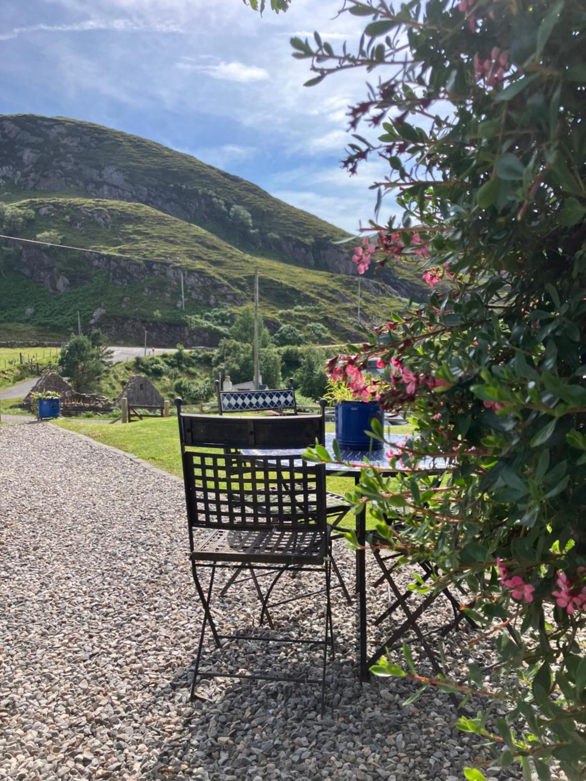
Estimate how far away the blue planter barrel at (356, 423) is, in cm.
291.6
